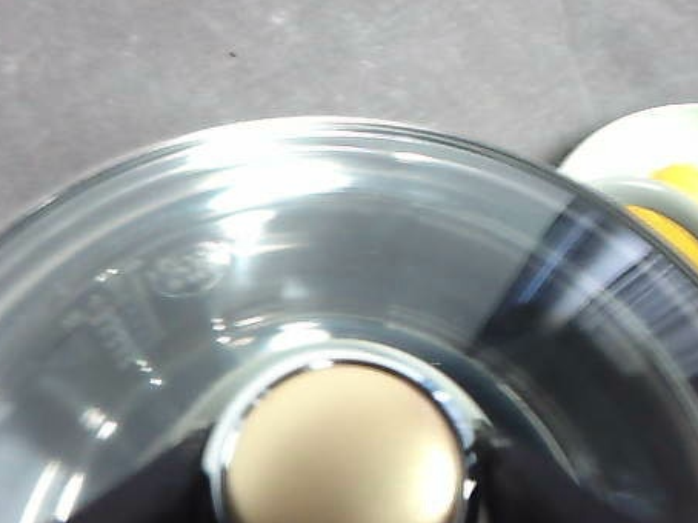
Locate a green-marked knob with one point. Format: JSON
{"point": null}
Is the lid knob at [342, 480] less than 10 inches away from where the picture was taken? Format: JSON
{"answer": true}
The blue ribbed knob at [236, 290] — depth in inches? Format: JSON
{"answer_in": null}
